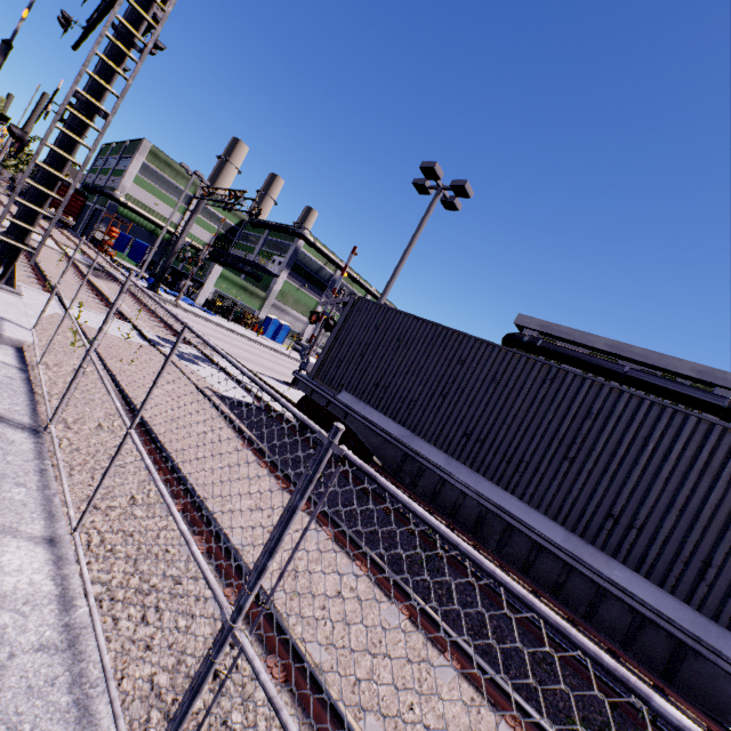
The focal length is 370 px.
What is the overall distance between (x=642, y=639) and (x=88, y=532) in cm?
653

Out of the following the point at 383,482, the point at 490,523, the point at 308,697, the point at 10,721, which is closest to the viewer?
the point at 383,482

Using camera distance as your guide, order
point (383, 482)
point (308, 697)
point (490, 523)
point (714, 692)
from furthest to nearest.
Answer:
point (490, 523), point (714, 692), point (308, 697), point (383, 482)

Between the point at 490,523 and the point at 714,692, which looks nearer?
the point at 714,692

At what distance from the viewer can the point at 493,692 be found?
12.5 ft

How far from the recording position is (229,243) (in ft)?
190

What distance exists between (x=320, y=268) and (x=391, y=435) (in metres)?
47.7

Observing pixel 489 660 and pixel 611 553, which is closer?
pixel 489 660

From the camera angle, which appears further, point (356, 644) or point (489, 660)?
point (489, 660)

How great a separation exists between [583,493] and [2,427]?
309 inches

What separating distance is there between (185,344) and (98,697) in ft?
45.7

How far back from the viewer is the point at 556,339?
23.7 metres

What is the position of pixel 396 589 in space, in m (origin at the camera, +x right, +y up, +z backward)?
(0.40, -2.88, -4.69)

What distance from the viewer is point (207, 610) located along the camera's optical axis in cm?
309

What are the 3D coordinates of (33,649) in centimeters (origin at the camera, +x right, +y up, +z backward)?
(-213, -183, -235)

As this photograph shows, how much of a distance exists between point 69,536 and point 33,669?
127cm

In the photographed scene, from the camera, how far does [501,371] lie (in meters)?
7.00

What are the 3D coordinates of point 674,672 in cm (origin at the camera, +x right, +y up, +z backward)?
(380, -377, -449)

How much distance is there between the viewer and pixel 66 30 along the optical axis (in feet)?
42.7

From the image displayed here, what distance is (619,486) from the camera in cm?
546

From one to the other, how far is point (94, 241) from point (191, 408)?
5085cm

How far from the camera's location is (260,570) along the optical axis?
5.93 ft

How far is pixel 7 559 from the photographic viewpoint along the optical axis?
9.25 feet
